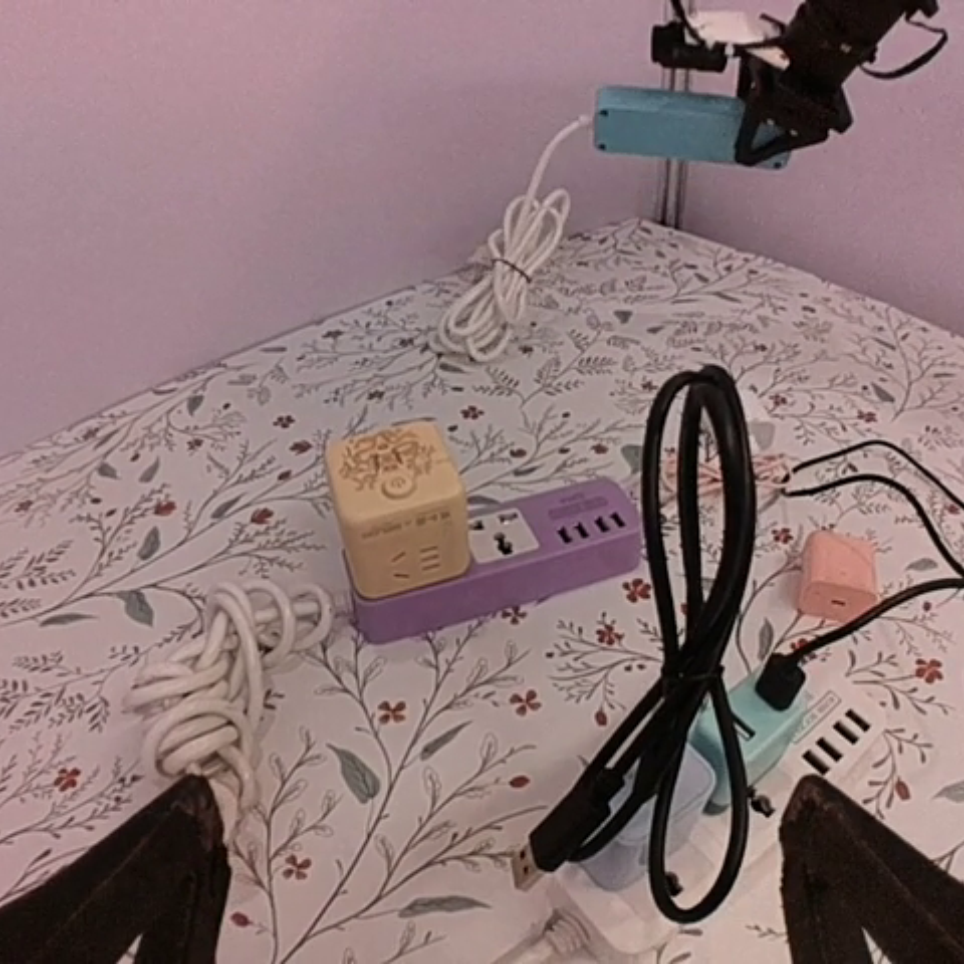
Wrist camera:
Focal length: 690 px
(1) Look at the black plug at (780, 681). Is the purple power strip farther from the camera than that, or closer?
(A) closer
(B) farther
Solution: B
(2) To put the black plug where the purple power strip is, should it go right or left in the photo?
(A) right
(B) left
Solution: B
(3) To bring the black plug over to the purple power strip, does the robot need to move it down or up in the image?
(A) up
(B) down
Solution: A
